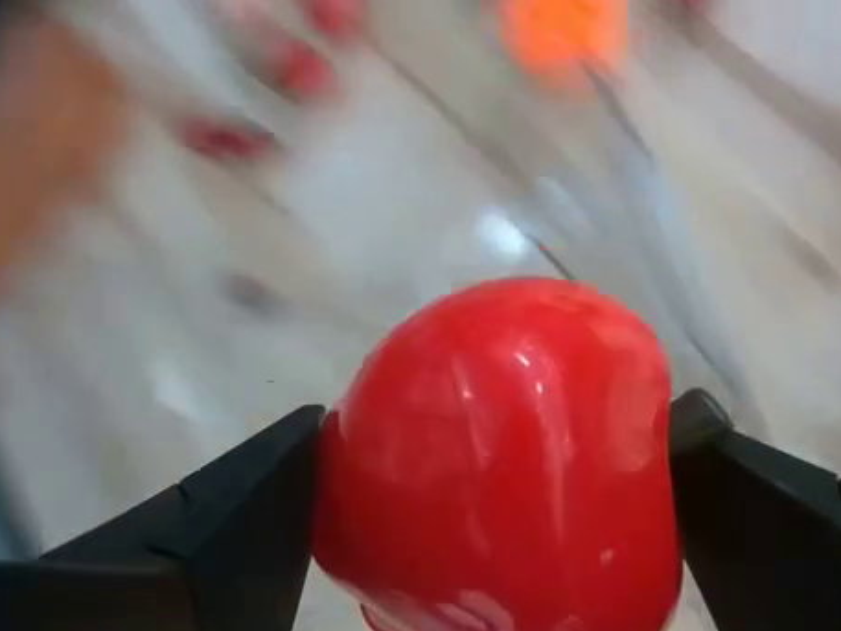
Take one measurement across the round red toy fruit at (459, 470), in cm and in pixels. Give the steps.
Actual size ≈ 5.1 cm
Edges: (319, 470), (668, 470)
Size in the image = 668 - 319 = 349 px
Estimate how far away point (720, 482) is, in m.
0.085
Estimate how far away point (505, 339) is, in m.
0.081
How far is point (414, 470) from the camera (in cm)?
8.0
